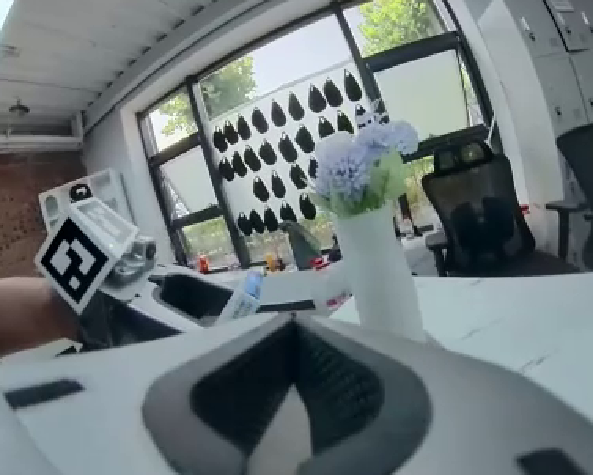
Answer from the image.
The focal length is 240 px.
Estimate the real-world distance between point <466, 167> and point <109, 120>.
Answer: It's about 3.67 m.
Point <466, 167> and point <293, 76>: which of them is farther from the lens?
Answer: Point <293, 76> lies farther out.
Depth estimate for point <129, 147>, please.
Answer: 2.34 m, roughly.
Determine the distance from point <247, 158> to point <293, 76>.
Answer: They're about 0.91 m apart.
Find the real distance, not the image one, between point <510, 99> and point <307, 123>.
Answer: ~1.63 m
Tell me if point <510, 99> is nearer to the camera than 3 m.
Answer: Yes.
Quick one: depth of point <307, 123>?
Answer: Somewhere near 1.97 m.
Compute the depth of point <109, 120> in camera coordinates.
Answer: It's roughly 2.29 m from the lens.
